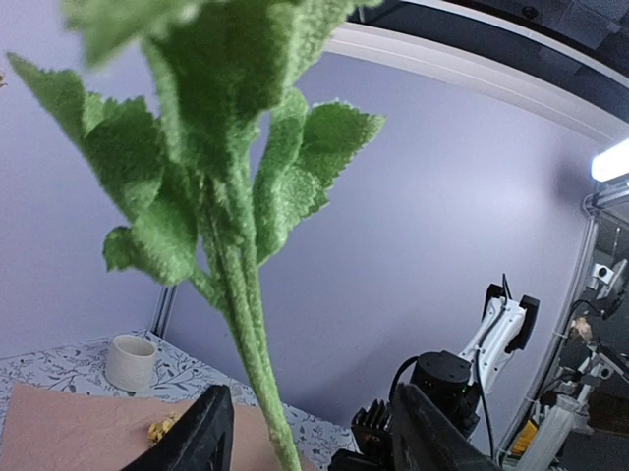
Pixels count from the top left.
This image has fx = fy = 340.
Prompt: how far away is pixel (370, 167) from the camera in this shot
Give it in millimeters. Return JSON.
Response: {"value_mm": 816}

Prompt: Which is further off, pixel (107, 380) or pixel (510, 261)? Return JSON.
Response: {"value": "pixel (510, 261)"}

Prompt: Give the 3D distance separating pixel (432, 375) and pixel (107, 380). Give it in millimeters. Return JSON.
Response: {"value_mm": 603}

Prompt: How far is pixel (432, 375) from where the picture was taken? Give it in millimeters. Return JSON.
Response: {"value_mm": 272}

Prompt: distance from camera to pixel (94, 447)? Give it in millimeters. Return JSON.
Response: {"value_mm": 353}

